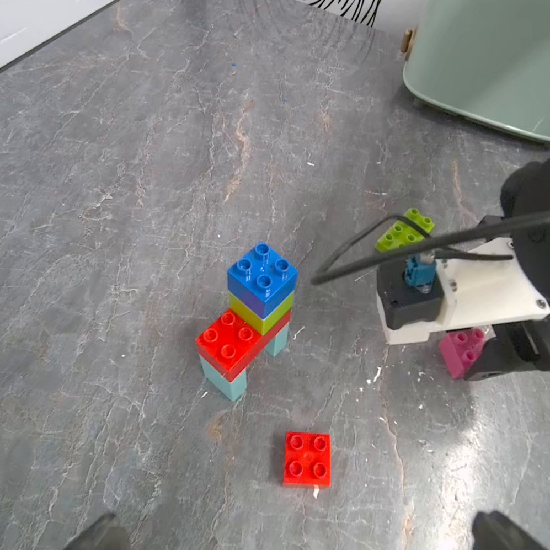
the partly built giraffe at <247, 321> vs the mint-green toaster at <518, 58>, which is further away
the mint-green toaster
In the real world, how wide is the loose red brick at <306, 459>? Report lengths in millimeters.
roughly 32 millimeters
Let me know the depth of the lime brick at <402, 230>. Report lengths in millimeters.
roughly 375 millimeters
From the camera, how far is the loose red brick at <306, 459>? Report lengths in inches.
roughly 9.9 inches
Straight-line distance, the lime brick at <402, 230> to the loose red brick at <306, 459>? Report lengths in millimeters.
roughly 234 millimeters
